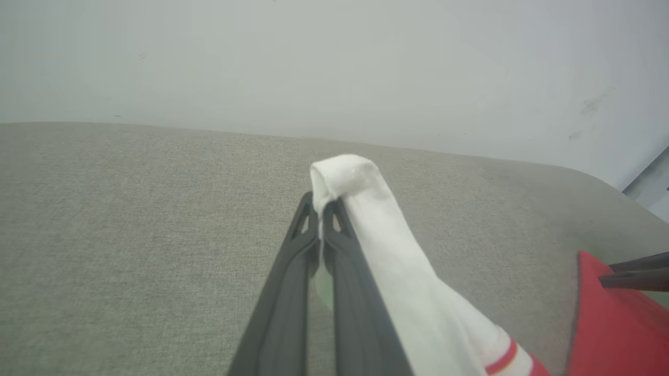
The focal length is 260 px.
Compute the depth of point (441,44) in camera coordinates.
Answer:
49.2cm or so.
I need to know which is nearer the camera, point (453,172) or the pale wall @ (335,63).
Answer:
Point (453,172) is closest.
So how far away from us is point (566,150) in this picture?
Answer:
Looks like 73.4cm.
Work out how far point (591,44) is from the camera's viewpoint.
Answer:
The depth is 54.6cm.
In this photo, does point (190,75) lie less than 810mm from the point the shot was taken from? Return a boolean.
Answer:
True
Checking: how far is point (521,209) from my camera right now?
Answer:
Its depth is about 32.1cm.
